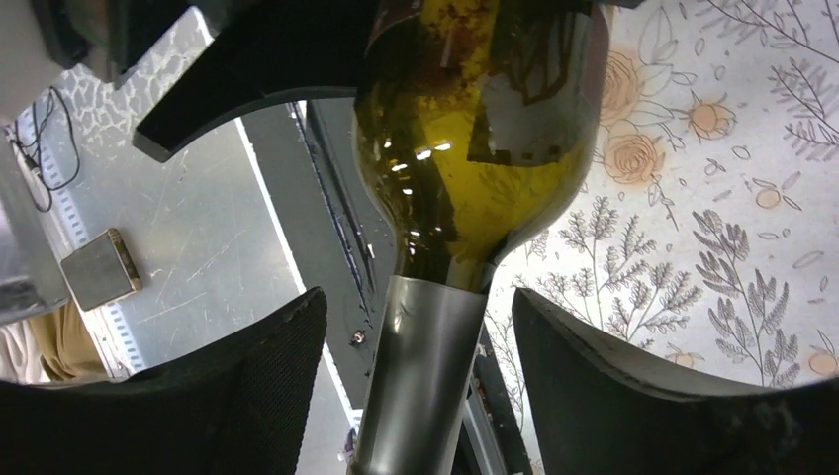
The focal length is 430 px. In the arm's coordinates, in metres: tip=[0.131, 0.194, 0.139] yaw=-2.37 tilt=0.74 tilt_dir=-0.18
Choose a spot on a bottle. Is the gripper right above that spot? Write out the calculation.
Bottle: at (482, 86)
Spot straight below the gripper: (421, 295)
Gap right in the picture ≈ 0.027 m
Gap up in the picture ≈ 0.068 m
Picture right, in the arm's axes = (cos(yaw), sin(yaw)) = (cos(-2.37), sin(-2.37)) = (-0.717, -0.697)
Picture up, in the arm's axes = (-sin(yaw), cos(yaw)) = (0.697, -0.717)
Move = gap right × picture right + gap up × picture up = 0.027 × (-0.717, -0.697) + 0.068 × (0.697, -0.717) = (0.028, -0.068) m
Goal = tip + move = (0.131, 0.194) + (0.028, -0.068) = (0.159, 0.126) m
Length of the move = √(0.028² + (-0.068)²) = 0.074 m
Lined up (within 0.02 m)? 0.074 ≥ 0.02, so no
